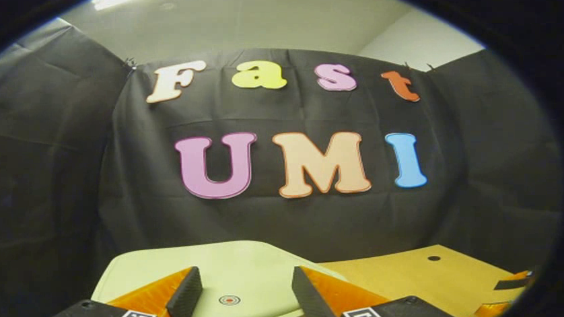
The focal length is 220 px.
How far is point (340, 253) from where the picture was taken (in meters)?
0.741

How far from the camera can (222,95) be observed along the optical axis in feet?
2.814

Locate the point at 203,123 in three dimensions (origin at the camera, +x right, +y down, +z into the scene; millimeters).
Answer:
(-310, -170, 810)

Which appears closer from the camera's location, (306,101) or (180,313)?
(180,313)

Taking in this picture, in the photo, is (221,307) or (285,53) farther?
(285,53)

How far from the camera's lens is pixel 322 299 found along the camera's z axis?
8.9cm

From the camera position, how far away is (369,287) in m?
0.494

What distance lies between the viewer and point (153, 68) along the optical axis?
2.942 feet

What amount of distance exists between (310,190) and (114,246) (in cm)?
87.6

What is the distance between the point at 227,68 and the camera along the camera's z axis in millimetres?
909

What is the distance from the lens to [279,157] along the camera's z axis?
0.788 meters

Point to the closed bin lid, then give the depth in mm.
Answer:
(244, 271), 165 mm

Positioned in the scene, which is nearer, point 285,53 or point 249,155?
point 249,155

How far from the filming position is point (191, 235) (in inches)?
27.20

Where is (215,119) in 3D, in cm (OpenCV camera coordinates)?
(-26.3, -18.7, 81.8)

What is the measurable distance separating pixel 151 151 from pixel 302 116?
0.639 m

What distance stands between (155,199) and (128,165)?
0.726 feet

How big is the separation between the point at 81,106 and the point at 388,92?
1.364 m
